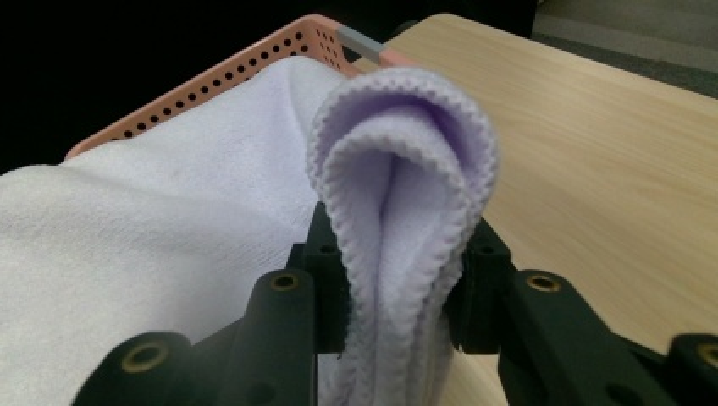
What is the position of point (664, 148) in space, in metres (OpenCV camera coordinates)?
(0.229, -0.041, 0.273)

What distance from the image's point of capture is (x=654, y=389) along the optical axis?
46 millimetres

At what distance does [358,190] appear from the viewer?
76 millimetres

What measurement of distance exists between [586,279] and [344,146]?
227 mm

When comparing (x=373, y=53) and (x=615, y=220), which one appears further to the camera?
(x=373, y=53)

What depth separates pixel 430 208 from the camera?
0.073 metres

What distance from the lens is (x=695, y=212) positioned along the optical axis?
0.780 ft

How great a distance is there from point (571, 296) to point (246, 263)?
4.15 inches

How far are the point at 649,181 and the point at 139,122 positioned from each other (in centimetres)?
45.8

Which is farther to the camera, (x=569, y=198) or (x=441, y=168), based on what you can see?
(x=569, y=198)

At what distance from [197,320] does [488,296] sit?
0.324ft

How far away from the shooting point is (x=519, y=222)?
0.269 meters

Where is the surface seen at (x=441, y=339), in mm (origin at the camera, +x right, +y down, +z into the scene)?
(19, 32, 87)

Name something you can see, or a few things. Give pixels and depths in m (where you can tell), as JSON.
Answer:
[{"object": "pink perforated basket", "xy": [254, 68]}, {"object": "towel", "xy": [398, 235], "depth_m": 0.078}]

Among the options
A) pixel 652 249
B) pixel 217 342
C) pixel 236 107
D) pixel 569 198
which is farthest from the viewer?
pixel 569 198

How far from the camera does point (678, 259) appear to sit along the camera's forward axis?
22.3 cm

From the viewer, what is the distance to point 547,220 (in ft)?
0.863

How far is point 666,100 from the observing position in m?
0.300
